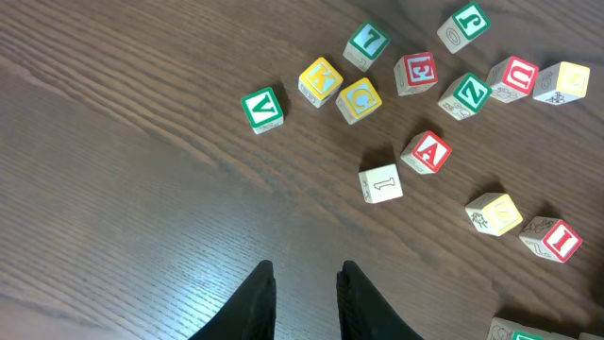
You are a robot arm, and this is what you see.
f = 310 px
Input: Using depth, how far is the green-marked cube at (260, 104) from the pale block at (380, 180)?
Output: 12.8 centimetres
Input: How wide is the green-marked cube at (260, 104), so I know how far to open the claw?
Output: 3.0 centimetres
Input: Need depth of the green-marked cube at (260, 104) from the camera.
Output: 27.5 centimetres
